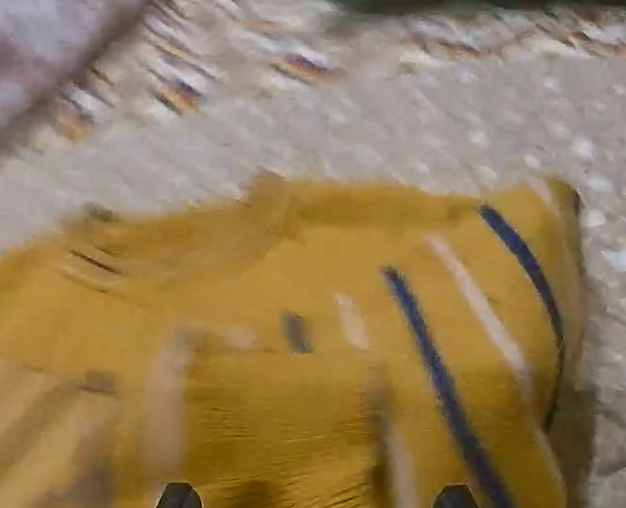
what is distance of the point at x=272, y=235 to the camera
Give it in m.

0.277

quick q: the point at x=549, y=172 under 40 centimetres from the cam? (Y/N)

Y

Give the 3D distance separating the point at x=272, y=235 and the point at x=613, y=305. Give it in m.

0.157

